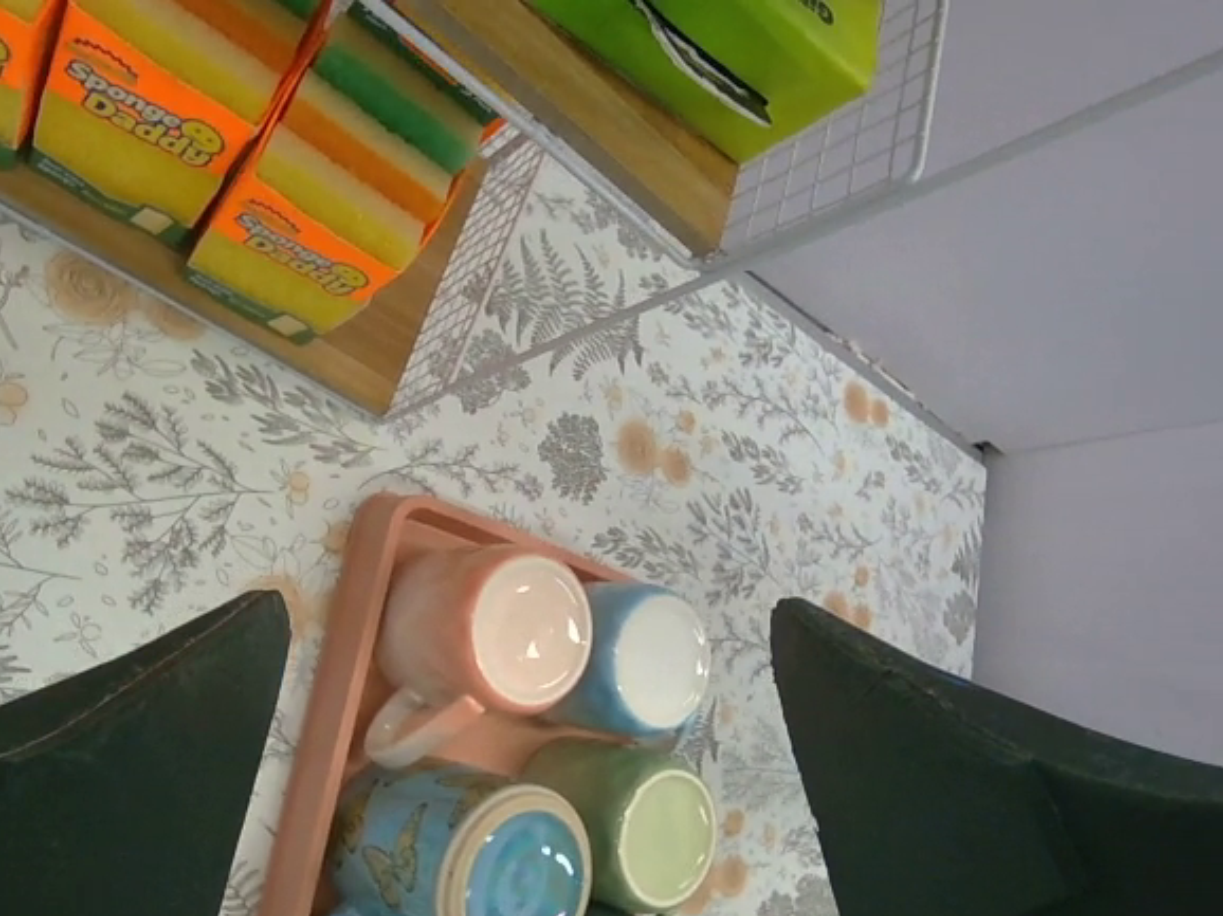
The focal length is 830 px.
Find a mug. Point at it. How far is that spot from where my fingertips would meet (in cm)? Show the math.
Where the fingertips would meet: pixel (526, 616), depth ~ 14.9 cm
Mug: pixel (487, 629), depth ~ 38.4 cm
Forward = object depth - fingertip depth = 38.4 - 14.9 = 23.5 cm
Right of the fingertips ~ -2.0 cm
Down from the fingertips ~ 3.5 cm
Distance = sqrt(forward**2 + right**2 + down**2) = sqrt(23.5**2 + (-2.0)**2 + 3.5**2) = 23.8 cm
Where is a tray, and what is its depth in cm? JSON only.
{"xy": [392, 527], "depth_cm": 43.7}
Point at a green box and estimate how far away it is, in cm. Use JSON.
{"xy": [750, 72], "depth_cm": 24.7}
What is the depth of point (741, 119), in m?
0.264
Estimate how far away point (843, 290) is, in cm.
71.5
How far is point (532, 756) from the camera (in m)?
0.497
